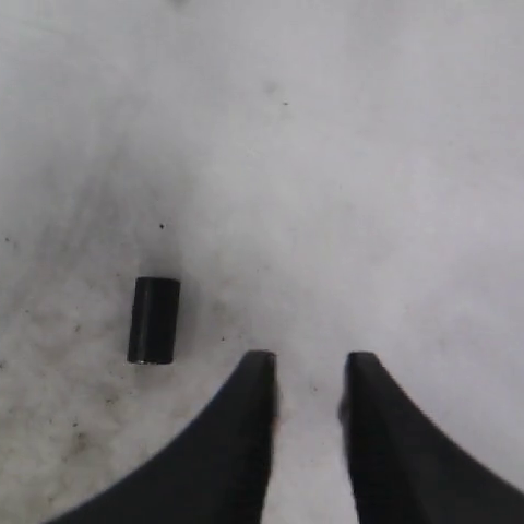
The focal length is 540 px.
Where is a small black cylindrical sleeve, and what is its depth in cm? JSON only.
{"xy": [154, 318], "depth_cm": 21.2}
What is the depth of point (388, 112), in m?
0.27
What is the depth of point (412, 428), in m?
0.08
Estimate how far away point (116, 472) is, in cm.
21.1
